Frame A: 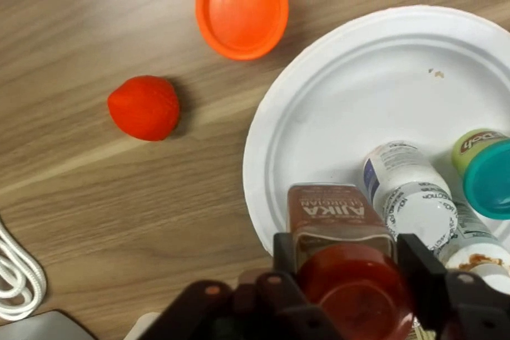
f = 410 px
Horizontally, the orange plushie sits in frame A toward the left.
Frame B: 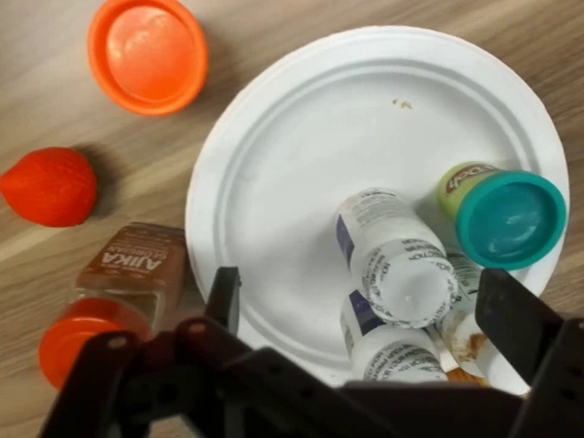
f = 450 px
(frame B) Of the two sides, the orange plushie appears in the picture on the left.
